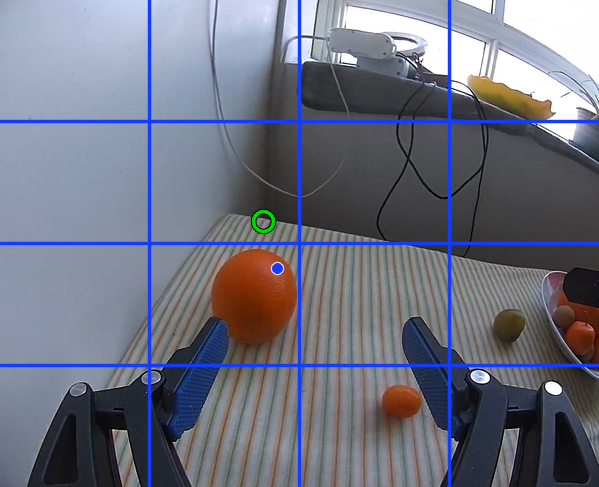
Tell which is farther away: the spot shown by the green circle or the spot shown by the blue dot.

the spot shown by the green circle

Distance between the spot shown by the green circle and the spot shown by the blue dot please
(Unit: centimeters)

14.2 cm

